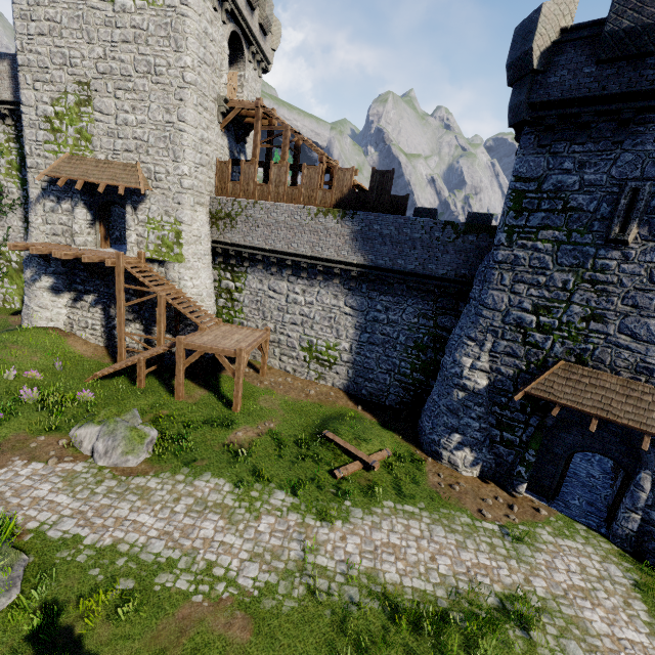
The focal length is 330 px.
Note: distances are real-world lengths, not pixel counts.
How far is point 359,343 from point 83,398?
13761 millimetres

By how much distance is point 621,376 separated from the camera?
36.4ft

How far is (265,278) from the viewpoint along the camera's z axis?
20.0 metres

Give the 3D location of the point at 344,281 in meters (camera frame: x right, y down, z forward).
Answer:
(0.93, -2.51, 18.08)

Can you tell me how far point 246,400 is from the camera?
17016 millimetres

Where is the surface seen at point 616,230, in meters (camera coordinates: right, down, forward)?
(9.37, -3.13, 10.61)

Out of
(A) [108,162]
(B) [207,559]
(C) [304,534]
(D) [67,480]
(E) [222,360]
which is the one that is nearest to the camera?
(B) [207,559]

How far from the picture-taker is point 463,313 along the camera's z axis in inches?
575

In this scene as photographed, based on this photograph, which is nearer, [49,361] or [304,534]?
[304,534]

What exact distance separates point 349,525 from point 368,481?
7.77 feet

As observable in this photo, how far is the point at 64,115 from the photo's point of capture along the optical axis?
17.5m

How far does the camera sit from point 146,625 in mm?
7375

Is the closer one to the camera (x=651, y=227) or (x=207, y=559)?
(x=207, y=559)

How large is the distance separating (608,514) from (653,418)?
187 inches

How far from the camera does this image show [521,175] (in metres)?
12.1

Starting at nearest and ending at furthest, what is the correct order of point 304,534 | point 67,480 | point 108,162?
point 304,534 < point 67,480 < point 108,162

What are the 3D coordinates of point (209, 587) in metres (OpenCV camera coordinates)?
(-3.00, 6.62, 8.32)

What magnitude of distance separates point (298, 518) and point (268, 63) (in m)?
29.2

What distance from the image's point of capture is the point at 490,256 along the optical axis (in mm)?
13336

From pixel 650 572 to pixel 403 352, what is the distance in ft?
37.7

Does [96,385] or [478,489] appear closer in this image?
[478,489]

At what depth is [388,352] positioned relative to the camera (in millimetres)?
17859

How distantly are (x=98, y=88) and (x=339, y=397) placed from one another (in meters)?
20.7
